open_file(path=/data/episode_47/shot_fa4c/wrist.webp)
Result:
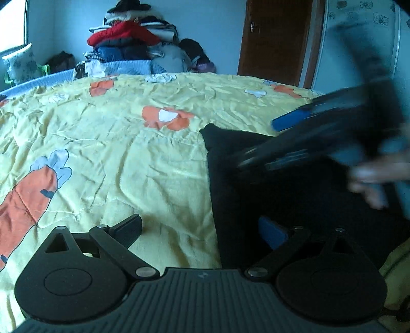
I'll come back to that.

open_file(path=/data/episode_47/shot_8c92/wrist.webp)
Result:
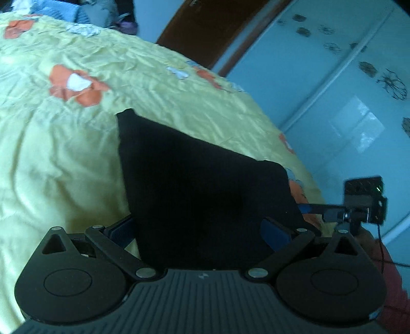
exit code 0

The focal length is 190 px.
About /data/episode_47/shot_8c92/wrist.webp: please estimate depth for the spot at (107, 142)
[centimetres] 17.5 cm
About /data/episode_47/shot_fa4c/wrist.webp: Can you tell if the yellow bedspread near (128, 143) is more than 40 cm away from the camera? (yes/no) no
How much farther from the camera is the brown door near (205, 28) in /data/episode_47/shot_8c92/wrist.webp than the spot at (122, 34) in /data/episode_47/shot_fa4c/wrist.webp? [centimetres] 71.9 cm
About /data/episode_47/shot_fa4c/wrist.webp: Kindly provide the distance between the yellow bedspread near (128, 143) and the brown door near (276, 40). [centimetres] 264.2 cm
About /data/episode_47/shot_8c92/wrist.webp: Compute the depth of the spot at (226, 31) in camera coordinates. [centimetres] 210.7 cm
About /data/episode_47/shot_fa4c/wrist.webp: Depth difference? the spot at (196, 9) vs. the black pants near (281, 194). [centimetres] 155.4 cm
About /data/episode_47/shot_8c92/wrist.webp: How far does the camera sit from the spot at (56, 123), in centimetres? 14.4 cm
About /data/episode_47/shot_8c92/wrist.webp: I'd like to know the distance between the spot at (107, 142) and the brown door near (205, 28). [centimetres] 260.1 cm
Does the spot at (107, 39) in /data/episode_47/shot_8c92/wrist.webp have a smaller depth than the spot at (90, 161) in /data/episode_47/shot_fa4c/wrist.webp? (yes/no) no
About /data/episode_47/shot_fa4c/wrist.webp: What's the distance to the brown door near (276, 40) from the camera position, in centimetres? 196.7 cm
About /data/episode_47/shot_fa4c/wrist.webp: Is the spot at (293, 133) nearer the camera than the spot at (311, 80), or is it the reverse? the spot at (293, 133)
